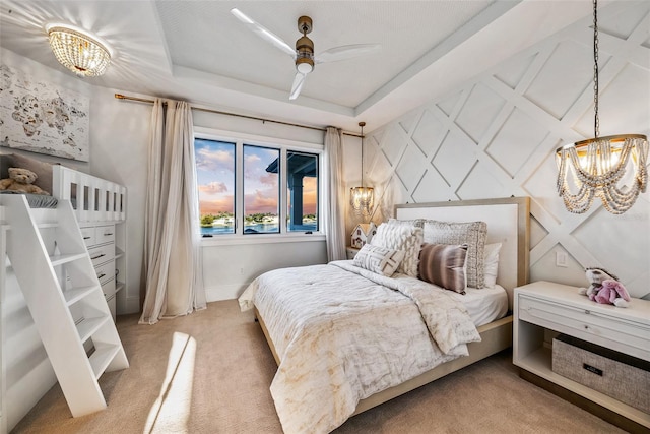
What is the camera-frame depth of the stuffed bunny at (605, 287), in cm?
146.4
